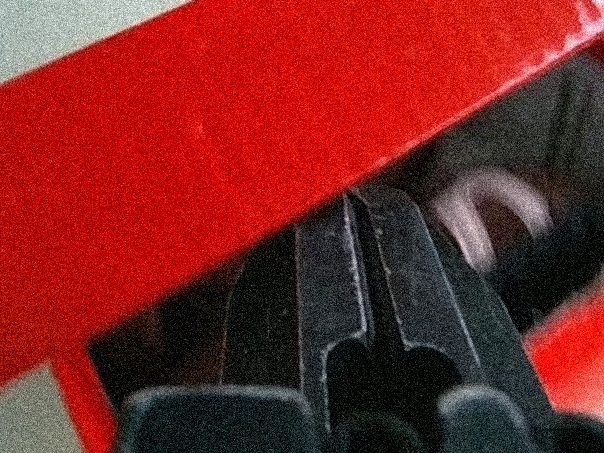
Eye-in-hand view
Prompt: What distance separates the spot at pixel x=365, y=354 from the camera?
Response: Looks like 6.4 cm.

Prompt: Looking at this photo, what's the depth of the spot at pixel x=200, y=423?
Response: That's 5.3 cm.

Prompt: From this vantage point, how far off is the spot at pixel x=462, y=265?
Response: That's 7.1 cm.

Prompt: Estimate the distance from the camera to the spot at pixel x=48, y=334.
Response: Depth: 6.9 cm.

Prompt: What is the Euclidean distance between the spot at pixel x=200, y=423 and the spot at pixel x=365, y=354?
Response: roughly 1.9 cm

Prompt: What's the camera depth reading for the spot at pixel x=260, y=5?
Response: It's roughly 7.5 cm from the lens.

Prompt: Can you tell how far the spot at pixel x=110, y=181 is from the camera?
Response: Roughly 6.9 cm from the viewpoint.

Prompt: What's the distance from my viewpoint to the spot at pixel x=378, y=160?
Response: Its depth is about 7.8 cm.

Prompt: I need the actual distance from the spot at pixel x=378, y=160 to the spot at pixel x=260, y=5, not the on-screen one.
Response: About 2.4 cm, straight-line.

